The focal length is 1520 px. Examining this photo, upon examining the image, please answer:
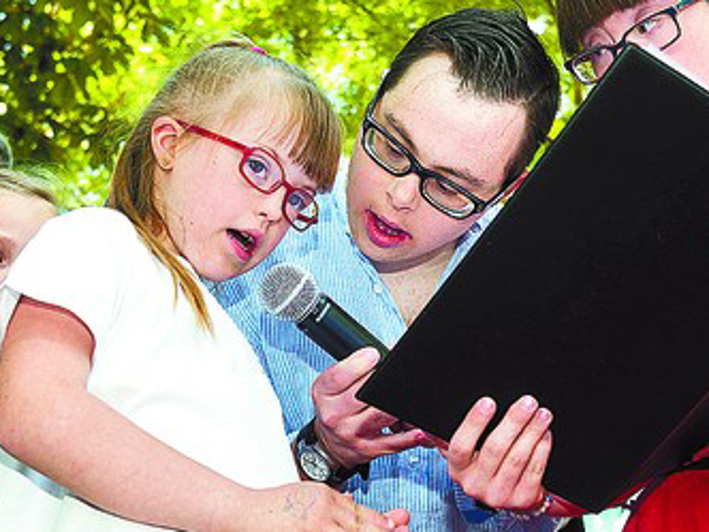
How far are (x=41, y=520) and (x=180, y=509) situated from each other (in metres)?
0.26

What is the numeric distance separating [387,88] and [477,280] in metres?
0.76

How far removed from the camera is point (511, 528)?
268 cm

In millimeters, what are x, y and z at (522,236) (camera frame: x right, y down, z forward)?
(220, -40, 2027)

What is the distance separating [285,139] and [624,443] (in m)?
0.67

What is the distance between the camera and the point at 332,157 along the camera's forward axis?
241 centimetres

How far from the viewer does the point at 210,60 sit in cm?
244

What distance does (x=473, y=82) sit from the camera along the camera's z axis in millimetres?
2610

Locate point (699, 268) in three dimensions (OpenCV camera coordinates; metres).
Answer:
(0.46, 0.00, 2.06)

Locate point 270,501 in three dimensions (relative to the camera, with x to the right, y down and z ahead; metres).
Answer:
(-0.10, 0.29, 1.88)

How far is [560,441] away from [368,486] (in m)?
0.59

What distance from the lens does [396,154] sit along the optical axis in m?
2.59

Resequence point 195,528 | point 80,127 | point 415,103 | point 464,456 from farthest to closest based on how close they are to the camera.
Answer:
1. point 80,127
2. point 415,103
3. point 464,456
4. point 195,528

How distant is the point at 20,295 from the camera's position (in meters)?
1.99

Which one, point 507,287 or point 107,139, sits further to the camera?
point 107,139

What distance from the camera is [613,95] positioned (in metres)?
1.95

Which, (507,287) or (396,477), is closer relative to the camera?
(507,287)

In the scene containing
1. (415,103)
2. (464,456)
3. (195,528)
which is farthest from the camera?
(415,103)

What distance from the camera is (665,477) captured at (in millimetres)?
2374

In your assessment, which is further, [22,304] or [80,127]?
[80,127]

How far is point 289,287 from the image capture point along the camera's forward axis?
2286 mm

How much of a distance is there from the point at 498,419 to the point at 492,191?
0.55 metres

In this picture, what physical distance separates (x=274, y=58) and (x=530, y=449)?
0.77 m
